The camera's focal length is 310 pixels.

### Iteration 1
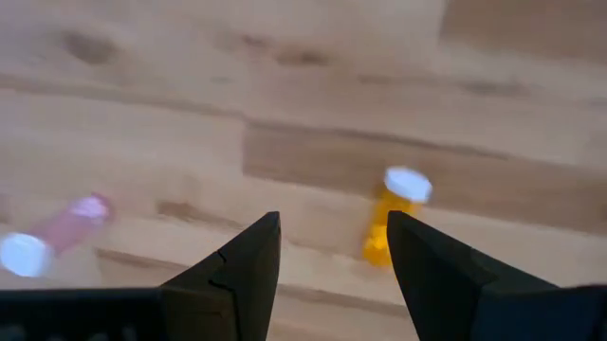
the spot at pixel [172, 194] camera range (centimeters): 22.0

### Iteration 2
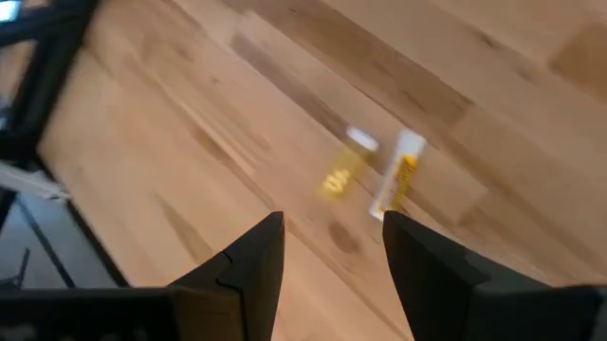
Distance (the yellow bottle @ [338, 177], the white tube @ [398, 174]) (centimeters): 5.3
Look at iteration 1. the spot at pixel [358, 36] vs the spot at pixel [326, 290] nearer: spot at pixel [358, 36]

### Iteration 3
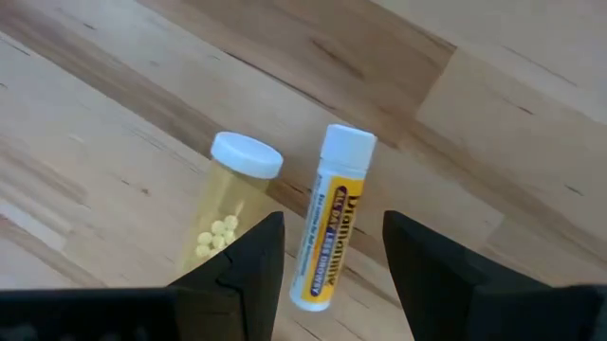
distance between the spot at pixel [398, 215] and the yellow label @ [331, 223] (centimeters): 2.4
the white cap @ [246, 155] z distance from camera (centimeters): 11.7
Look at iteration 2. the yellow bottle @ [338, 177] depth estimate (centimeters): 27.3

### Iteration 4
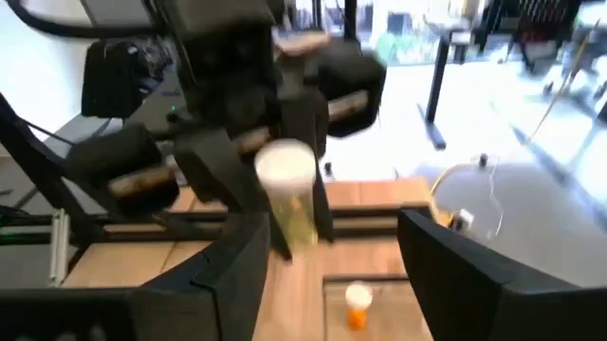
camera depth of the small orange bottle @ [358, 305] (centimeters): 31.5
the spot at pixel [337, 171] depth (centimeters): 216.1

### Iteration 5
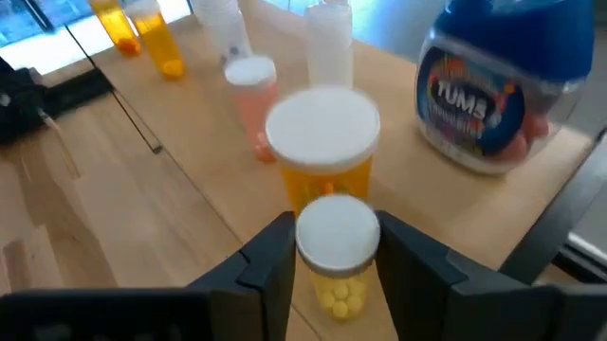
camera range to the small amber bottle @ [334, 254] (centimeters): 9.1
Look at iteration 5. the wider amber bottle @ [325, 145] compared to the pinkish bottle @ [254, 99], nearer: wider amber bottle
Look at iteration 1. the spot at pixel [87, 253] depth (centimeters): 25.1
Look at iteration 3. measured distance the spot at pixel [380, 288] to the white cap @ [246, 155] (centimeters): 7.9
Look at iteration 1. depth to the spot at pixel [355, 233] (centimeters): 22.0
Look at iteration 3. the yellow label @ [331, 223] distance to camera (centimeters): 11.2
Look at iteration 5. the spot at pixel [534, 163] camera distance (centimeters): 17.8
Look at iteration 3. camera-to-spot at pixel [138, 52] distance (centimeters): 13.3
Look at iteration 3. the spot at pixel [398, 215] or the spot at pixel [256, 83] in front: spot at pixel [398, 215]
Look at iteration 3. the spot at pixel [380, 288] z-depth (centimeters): 13.0
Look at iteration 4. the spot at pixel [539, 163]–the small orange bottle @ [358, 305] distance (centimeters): 239.0
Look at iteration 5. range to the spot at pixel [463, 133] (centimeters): 16.0
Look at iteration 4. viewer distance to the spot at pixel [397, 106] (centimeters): 286.2
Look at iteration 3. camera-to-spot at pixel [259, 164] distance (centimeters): 11.7
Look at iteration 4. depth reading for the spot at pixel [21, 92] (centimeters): 239.4
